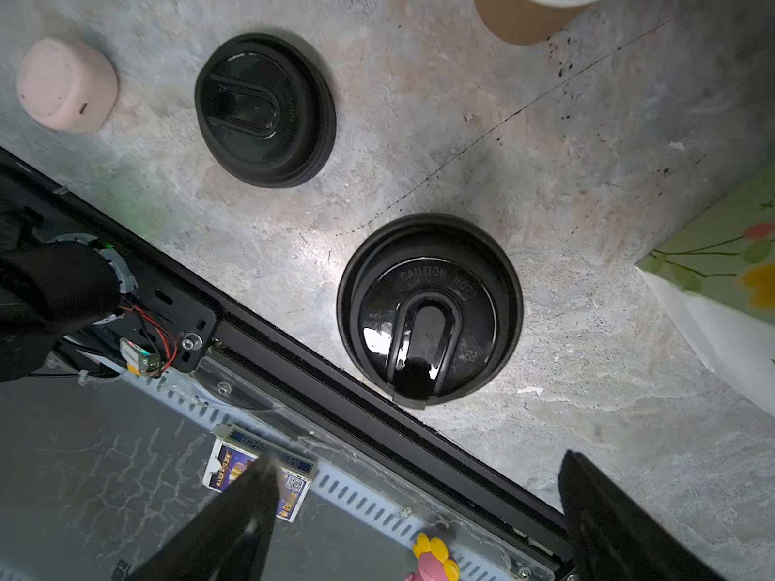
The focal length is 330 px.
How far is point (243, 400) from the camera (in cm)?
30.3
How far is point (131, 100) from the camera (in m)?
0.237
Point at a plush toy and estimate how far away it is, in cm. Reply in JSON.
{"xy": [426, 551], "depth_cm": 32.2}
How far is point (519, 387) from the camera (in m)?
0.288
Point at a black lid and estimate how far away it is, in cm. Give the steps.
Position in the image: (429, 293)
Endpoints: (372, 234), (486, 382)
Apparent span = sqrt((486 - 372)^2 + (382 - 234)^2) = 187 px
Real span: about 8.1 cm
Distance from the camera = focal length * real span / apparent span = 330 * 8.1 / 187 = 14.3 cm
